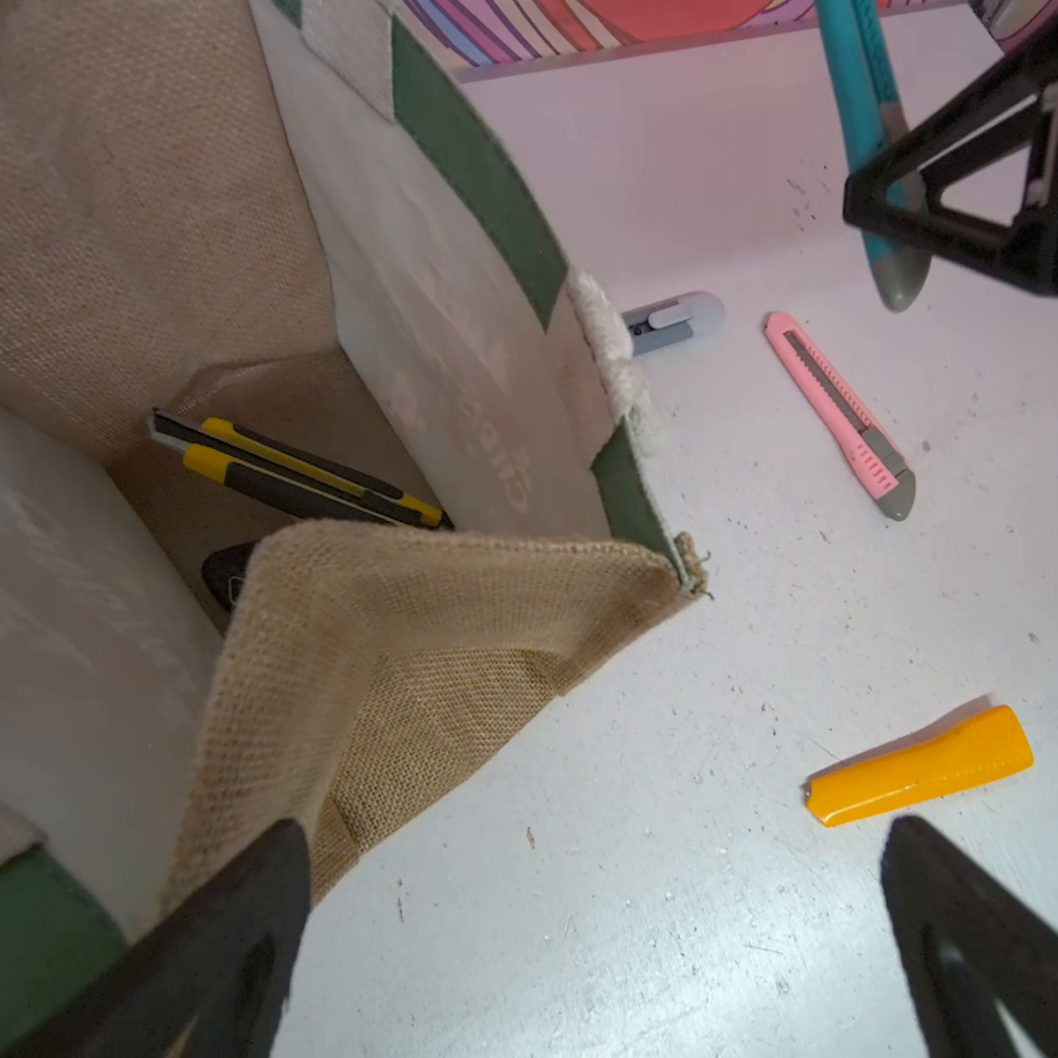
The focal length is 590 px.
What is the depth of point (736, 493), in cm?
38.3
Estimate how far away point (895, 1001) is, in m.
0.31
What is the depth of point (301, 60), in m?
0.19
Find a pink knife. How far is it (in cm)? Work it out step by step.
Pixel: (882, 472)
Opposite edges: (769, 314), (910, 509)
Apparent size = sqrt((910 - 769)^2 + (509 - 314)^2) = 241 px
Actual size ≈ 15.8 cm
Depth = focal length * actual size / apparent size = 590 * 15.8 / 241 = 38.7 cm
